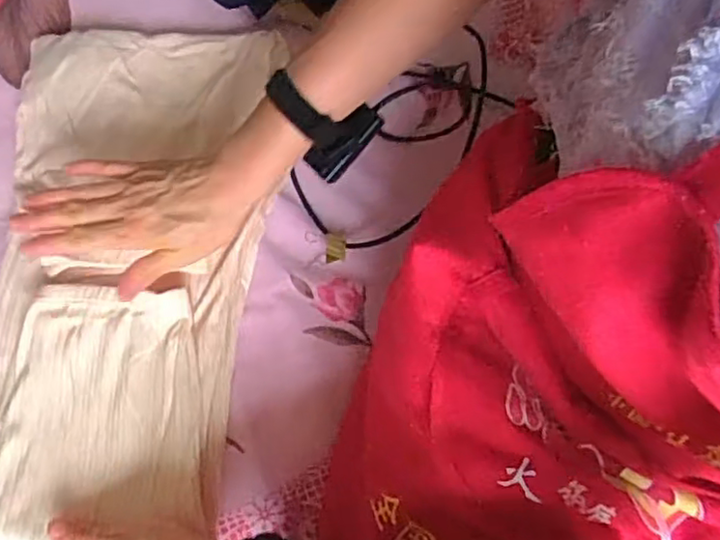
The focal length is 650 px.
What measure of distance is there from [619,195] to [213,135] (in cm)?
45.1

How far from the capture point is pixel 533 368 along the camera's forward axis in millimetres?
426

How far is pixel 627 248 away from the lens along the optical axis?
265mm

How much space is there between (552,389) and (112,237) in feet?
1.099

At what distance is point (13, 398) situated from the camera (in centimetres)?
51.1

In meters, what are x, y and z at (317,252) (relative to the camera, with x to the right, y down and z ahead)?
(-0.039, -0.016, 0.585)

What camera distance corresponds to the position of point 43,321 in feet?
1.748

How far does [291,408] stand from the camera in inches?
21.56

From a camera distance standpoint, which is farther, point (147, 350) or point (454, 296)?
point (147, 350)

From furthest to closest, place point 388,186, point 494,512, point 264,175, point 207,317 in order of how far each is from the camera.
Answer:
point 388,186 > point 207,317 > point 264,175 > point 494,512

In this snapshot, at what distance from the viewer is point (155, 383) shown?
1.738 feet

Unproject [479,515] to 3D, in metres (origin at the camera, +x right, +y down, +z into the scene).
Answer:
(0.071, 0.146, 0.400)

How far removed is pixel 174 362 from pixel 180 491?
0.104 metres

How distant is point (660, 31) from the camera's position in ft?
0.787

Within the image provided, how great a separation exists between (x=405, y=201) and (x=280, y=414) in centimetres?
22.6

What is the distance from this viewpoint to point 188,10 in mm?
649

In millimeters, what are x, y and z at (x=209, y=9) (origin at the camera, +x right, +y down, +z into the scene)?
(-155, -268, 642)

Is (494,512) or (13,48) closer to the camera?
(494,512)

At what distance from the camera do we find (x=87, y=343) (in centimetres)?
53.4

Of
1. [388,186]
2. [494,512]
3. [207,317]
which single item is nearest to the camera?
[494,512]

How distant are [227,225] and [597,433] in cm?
29.4

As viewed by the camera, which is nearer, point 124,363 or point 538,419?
point 538,419

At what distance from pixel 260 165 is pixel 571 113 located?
9.17 inches
